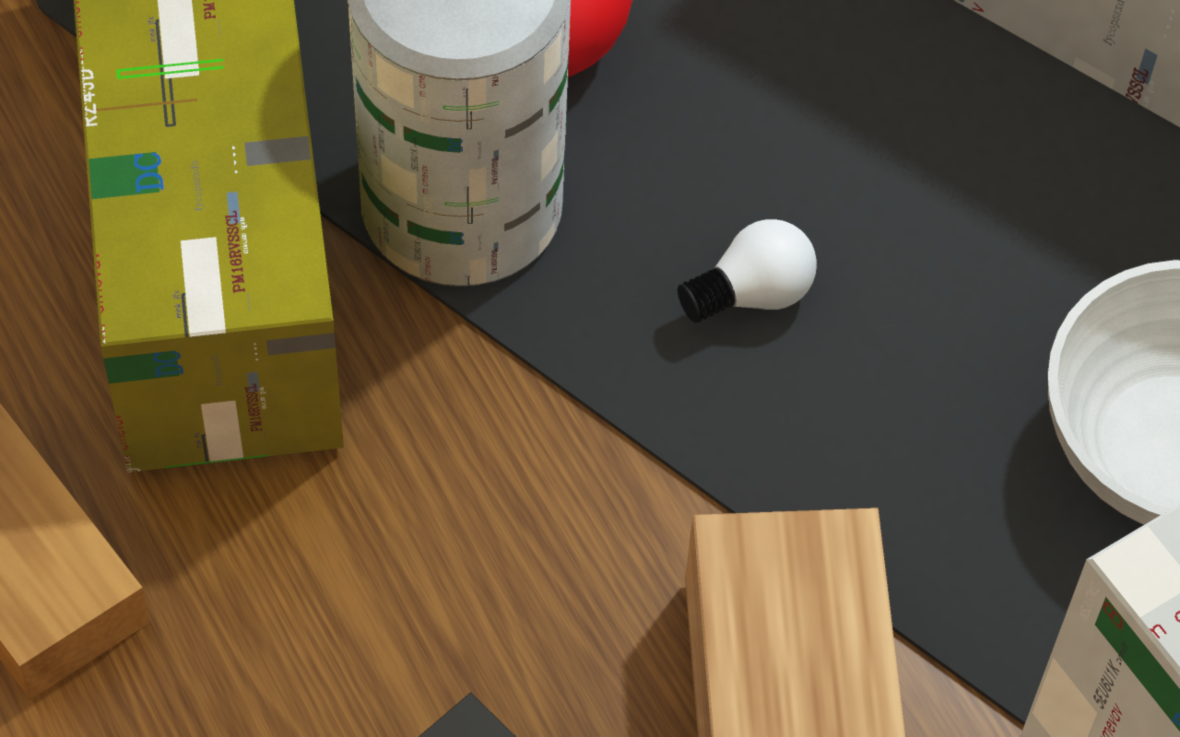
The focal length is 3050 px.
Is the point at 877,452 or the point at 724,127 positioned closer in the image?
the point at 877,452

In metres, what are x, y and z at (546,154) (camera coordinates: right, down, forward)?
(-0.014, -0.066, 0.944)

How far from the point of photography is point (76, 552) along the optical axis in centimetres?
91.3

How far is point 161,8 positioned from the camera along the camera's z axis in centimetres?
94.6

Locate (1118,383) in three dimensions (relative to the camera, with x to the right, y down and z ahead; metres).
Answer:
(0.168, 0.005, 0.971)

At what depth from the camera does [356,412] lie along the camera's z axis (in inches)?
38.09

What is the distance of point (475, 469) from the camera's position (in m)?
0.958

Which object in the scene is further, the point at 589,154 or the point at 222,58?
the point at 589,154

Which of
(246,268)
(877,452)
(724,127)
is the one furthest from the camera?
(724,127)

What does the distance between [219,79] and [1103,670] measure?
1.343 feet

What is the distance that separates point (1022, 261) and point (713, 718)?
217mm

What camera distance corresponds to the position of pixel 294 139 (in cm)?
92.2

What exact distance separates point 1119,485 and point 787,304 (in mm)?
126

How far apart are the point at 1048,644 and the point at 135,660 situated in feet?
0.909

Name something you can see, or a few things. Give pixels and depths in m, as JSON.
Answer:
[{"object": "bulb", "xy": [754, 272], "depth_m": 0.967}]

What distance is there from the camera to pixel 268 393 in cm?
92.2

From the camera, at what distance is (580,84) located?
103.2cm

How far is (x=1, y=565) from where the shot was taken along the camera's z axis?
0.910 m
